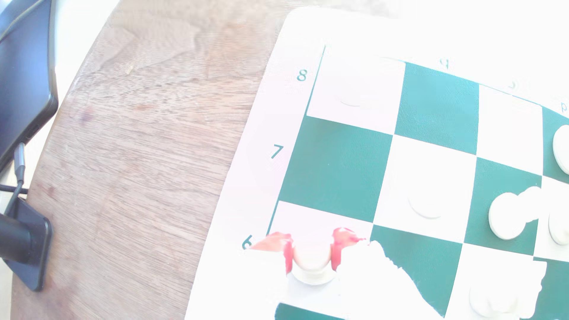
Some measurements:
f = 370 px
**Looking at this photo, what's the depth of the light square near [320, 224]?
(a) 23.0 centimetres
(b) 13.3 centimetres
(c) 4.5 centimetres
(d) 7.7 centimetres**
b

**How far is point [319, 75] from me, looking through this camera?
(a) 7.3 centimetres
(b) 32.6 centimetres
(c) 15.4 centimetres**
c

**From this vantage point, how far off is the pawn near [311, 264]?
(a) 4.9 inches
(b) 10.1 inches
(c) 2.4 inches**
a

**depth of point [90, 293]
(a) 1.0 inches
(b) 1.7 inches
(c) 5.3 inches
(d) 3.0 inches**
c

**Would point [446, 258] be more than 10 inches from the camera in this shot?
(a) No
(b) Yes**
a

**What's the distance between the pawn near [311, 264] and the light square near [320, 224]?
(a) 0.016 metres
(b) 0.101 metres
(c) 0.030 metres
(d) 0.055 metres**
a

